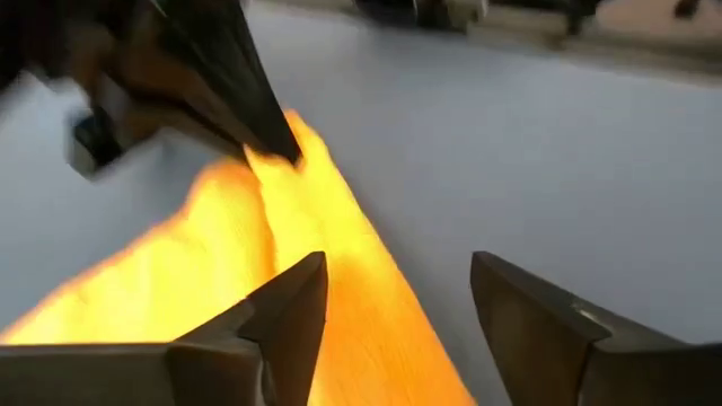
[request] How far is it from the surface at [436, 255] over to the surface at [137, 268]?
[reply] about 14.8cm
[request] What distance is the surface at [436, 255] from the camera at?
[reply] about 14.3cm
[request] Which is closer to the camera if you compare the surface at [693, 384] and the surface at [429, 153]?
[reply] the surface at [693, 384]
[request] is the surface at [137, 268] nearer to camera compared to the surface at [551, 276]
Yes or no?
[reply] no
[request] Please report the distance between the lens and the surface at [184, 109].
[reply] about 16.9cm
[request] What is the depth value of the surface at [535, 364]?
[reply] about 7.3cm
